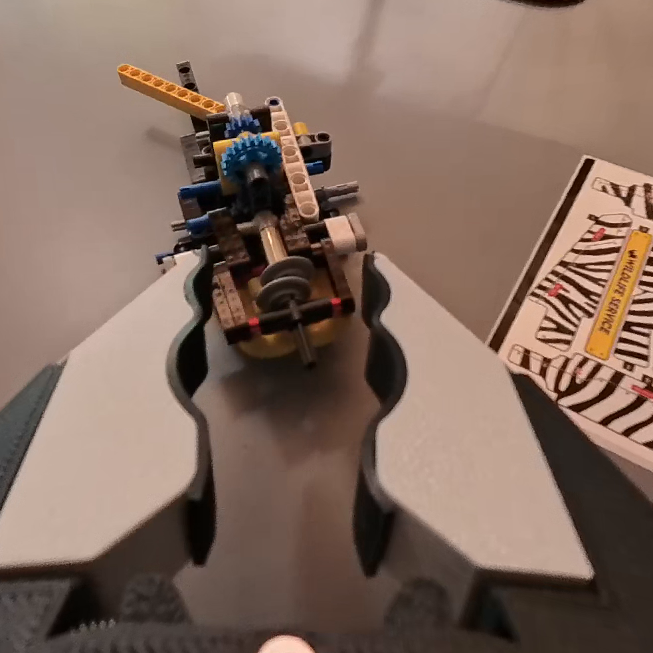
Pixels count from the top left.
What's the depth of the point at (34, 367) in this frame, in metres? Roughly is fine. Approximately 0.20 m
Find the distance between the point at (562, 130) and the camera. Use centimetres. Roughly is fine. Approximately 28 cm
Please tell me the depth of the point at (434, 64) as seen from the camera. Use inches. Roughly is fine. Approximately 12 in
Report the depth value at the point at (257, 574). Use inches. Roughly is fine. Approximately 6 in
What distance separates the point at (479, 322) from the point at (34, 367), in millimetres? Approximately 172 mm
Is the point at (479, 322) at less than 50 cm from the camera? Yep
